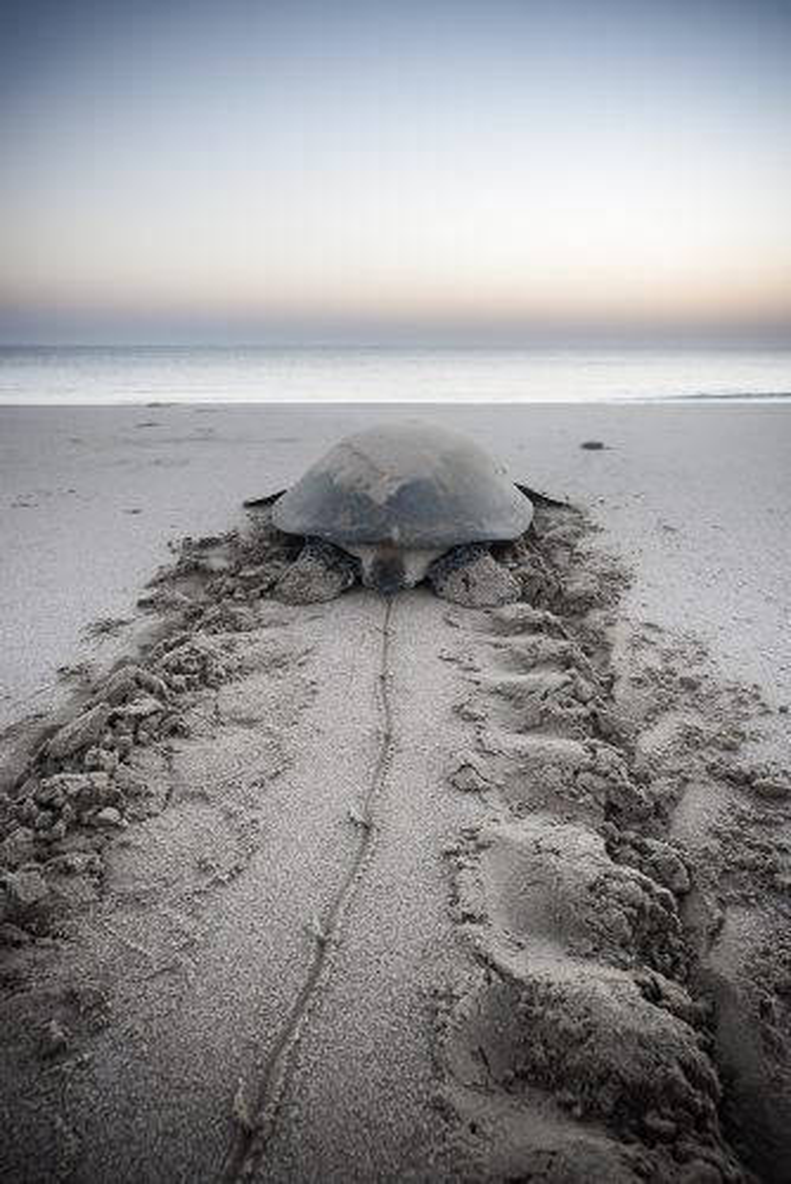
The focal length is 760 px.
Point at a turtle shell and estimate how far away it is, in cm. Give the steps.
Pixel: (406, 491)
Endpoints: (275, 503), (526, 498)
Size in pixels = sqrt((526 - 275)**2 + (503 - 498)**2) = 251 px
Actual size ~ 78.0 cm
Depth = focal length * actual size / size in pixels = 760 * 78.0 / 251 = 236.2 cm
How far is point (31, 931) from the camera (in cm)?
120.8
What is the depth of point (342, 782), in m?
1.494
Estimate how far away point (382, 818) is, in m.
1.406
